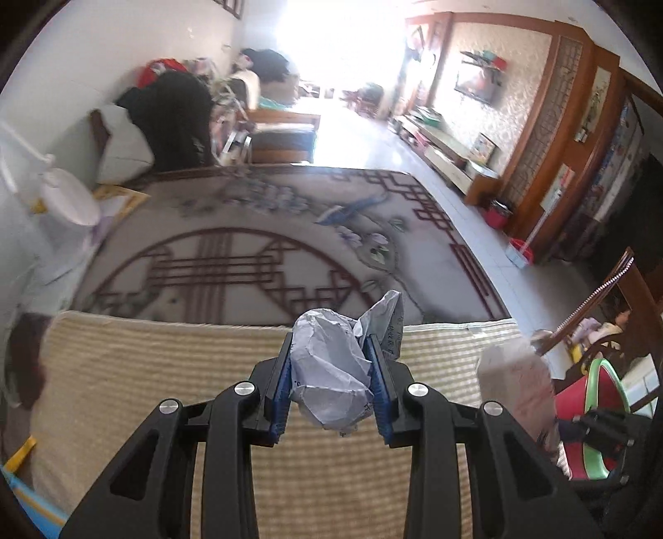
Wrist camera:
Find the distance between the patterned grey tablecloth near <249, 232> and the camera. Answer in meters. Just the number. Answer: 0.38
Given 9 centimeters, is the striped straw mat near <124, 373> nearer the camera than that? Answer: Nope
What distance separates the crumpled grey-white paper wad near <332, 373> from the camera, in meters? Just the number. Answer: 0.09
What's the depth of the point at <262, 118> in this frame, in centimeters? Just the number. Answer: 156
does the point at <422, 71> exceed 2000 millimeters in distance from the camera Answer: Yep
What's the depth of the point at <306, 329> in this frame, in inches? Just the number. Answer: 4
